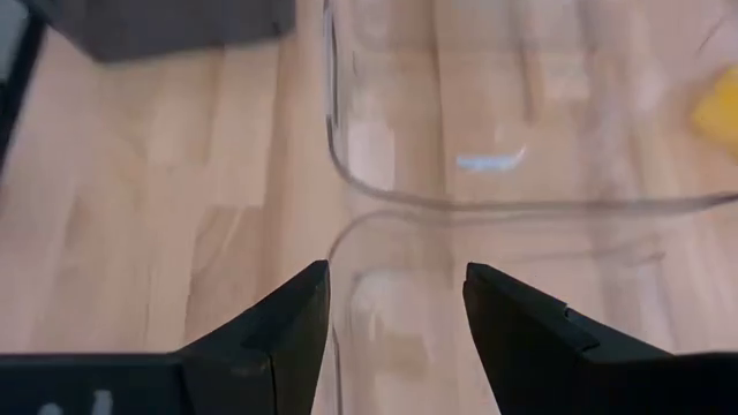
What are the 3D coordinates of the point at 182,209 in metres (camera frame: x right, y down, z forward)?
(-0.134, 0.000, 0.271)

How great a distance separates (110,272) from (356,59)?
0.819 feet

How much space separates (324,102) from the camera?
306 millimetres

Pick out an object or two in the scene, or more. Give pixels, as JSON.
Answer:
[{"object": "clear transparent plastic basket", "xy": [381, 248]}]

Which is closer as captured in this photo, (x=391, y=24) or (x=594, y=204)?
(x=594, y=204)

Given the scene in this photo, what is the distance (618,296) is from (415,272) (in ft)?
0.48

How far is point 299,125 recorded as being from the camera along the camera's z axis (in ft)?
0.98

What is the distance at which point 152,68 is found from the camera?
306mm

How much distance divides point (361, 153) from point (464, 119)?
0.300ft

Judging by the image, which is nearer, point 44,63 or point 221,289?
point 221,289

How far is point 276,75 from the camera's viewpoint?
0.31 meters

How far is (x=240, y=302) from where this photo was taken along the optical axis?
25.4 cm

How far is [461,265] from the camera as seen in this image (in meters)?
0.27

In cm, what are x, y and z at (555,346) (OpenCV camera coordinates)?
(3.3, 2.4, 6.4)

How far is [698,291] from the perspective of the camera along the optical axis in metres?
0.27

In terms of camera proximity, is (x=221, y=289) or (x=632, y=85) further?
(x=632, y=85)

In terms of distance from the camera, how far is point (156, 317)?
0.812ft

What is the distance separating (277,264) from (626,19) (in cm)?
39.2
